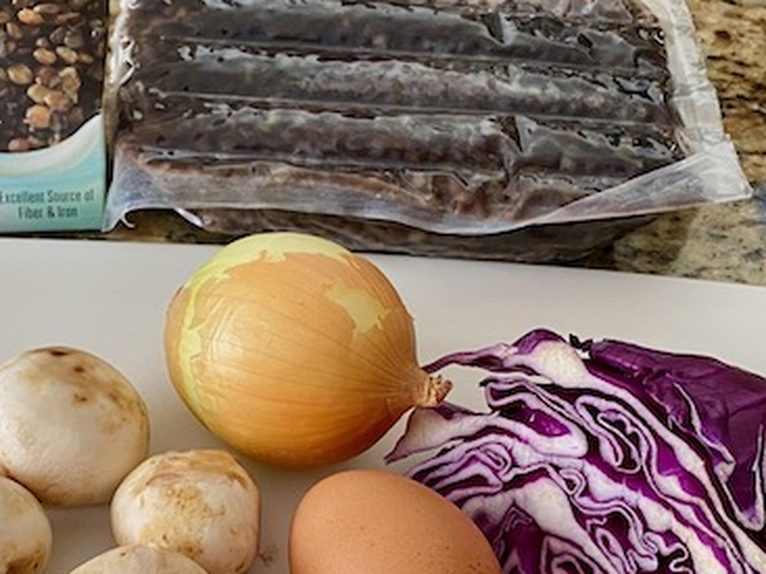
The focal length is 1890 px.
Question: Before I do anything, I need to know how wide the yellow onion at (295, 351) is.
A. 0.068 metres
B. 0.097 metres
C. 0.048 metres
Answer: A.

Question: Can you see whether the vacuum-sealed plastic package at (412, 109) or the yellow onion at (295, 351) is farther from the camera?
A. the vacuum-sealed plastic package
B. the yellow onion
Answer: A.

